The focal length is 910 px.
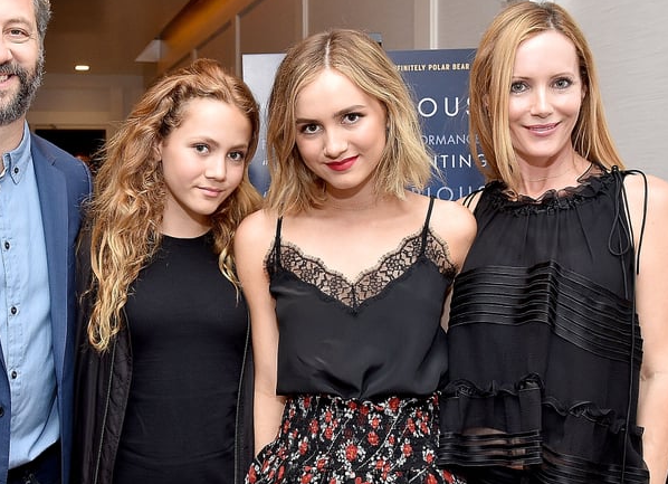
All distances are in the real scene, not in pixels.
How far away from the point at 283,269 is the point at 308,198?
17cm

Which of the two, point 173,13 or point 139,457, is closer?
point 139,457

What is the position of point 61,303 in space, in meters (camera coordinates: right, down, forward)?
(-0.54, 0.12, 1.79)

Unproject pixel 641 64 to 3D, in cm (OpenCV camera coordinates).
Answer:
(87, -50, 271)

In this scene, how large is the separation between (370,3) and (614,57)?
2263 mm

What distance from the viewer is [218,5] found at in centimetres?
862

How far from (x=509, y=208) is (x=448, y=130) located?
1.39 meters

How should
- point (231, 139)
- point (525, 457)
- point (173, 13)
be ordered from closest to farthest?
point (525, 457) → point (231, 139) → point (173, 13)

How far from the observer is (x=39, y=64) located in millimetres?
1792

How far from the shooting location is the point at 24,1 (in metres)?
1.74

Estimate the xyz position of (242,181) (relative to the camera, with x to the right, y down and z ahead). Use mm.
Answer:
(-206, -135, 2060)

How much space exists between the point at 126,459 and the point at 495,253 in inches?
33.3

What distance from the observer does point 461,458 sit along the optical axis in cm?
167

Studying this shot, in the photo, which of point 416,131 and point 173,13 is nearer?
point 416,131

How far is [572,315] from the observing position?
164 centimetres

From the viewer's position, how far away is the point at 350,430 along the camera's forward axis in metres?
1.70

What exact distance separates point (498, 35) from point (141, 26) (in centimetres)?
844

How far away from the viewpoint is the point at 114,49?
1126 cm

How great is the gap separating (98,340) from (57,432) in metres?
0.21

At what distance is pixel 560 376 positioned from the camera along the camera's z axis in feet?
5.40

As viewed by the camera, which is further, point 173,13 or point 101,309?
point 173,13

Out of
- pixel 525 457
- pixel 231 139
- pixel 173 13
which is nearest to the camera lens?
pixel 525 457

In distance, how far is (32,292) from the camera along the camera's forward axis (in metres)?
1.75
